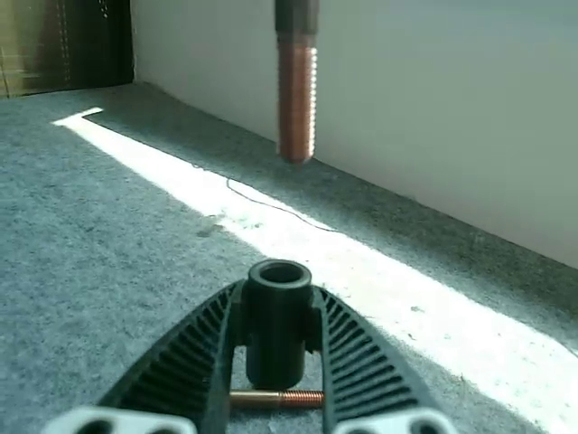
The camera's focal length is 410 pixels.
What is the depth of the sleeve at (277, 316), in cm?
12.2
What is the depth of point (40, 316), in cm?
26.3
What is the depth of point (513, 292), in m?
0.358
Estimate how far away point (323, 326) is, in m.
0.104
